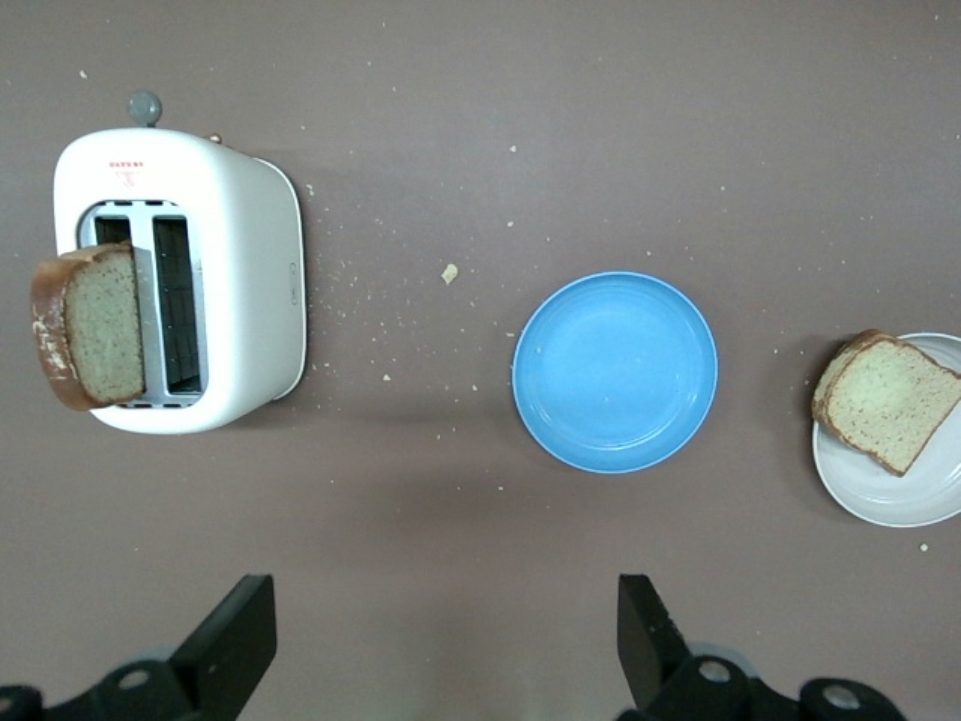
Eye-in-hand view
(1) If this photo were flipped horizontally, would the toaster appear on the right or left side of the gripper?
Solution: right
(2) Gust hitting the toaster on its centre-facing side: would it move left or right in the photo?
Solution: left
